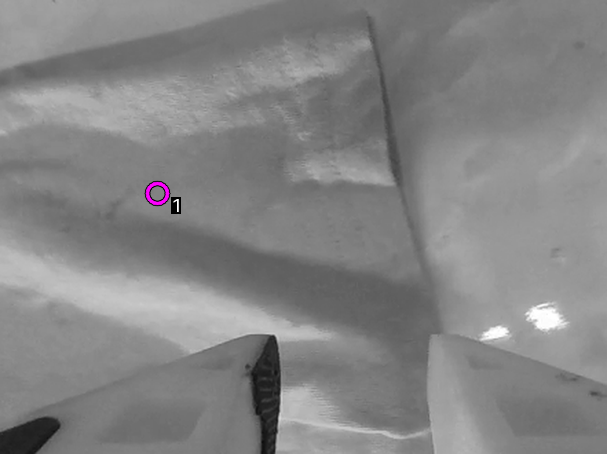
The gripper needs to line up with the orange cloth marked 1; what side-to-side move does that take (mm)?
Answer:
left 54
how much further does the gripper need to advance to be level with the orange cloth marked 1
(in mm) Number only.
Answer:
64
